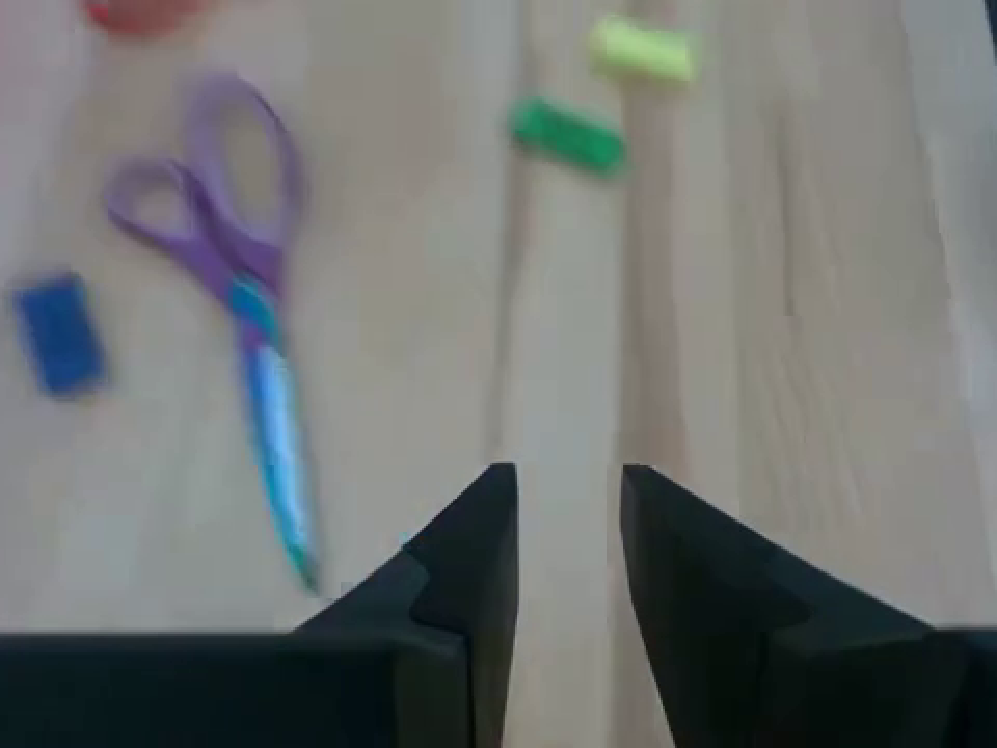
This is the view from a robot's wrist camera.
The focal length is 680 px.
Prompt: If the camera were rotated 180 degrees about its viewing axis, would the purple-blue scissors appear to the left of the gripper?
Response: No

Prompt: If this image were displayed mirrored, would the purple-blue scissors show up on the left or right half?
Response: Right

